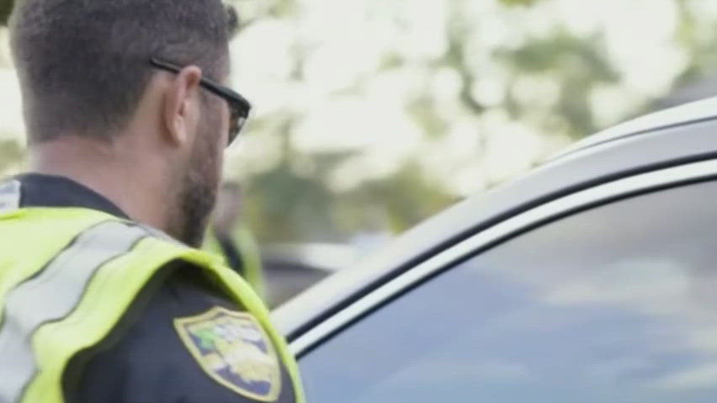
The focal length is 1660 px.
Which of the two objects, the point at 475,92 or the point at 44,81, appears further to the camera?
the point at 475,92

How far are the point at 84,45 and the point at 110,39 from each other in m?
0.03

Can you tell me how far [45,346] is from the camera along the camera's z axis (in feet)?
4.55

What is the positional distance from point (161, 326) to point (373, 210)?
49637mm

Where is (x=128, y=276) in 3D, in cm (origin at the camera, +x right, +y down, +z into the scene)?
(-19, 6, 141)

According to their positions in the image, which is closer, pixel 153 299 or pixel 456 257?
pixel 153 299

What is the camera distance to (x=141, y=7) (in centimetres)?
157

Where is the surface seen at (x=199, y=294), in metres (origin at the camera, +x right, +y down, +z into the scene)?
(-0.14, 0.08, 1.46)

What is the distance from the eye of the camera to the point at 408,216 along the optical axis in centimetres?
4544

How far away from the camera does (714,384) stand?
2123mm

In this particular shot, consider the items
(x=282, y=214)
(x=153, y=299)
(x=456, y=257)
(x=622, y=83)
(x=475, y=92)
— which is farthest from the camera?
(x=282, y=214)

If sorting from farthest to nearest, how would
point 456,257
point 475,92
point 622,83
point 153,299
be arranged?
point 622,83 > point 475,92 > point 456,257 > point 153,299

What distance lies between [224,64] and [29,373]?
16.0 inches

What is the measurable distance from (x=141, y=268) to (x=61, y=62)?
0.27 m

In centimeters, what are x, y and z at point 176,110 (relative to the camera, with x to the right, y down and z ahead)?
(-17, -9, 159)

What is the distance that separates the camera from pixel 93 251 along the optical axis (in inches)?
57.3

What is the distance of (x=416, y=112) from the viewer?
961 inches

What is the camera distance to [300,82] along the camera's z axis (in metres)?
17.6

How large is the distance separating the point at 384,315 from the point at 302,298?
138 millimetres

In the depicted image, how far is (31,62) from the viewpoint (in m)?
1.61

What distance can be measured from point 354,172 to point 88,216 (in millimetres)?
47666

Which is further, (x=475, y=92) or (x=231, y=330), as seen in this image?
(x=475, y=92)

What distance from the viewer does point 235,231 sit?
10001mm
